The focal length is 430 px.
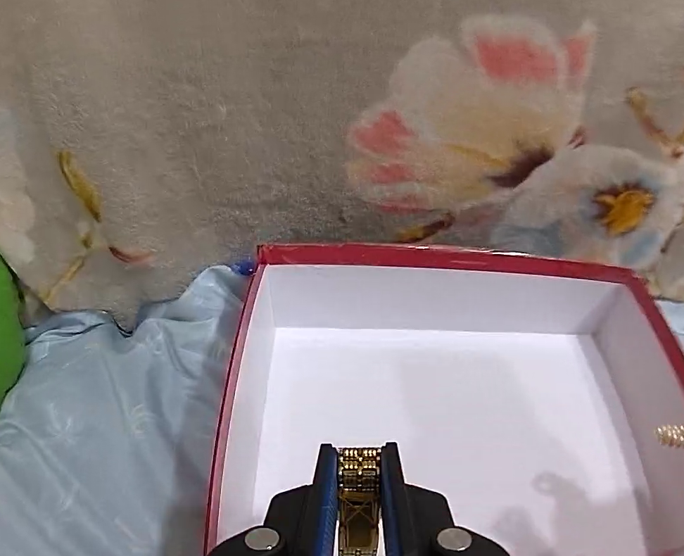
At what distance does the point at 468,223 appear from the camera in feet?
1.22

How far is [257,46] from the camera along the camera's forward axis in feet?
0.84

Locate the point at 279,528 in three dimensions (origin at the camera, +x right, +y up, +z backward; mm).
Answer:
(-13, -50, -77)

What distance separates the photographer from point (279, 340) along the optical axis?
37.4cm

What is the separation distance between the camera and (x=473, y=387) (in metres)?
0.34

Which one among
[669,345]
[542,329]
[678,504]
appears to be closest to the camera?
[678,504]

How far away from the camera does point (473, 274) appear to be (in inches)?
13.56

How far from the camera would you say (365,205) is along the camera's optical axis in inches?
14.03

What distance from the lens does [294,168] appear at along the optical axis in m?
0.33

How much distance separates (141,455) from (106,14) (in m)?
0.31

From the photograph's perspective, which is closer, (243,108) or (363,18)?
(363,18)

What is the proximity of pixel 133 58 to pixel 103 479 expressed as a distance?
0.977 feet

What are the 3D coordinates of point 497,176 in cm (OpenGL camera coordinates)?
(12.6, 8.7, -33.5)

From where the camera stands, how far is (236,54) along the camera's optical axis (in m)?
0.26

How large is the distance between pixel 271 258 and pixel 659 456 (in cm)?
35.6

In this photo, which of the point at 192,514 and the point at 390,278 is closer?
the point at 192,514

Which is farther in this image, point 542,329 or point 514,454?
point 542,329

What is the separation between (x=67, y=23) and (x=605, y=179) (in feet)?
1.46

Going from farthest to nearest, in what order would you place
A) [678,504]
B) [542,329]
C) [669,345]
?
[542,329], [669,345], [678,504]

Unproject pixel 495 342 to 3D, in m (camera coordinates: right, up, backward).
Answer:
(0.142, -0.057, -0.379)

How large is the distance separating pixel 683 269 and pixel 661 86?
25.6 cm

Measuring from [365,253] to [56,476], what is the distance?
0.30m

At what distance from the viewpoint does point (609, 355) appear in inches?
14.11
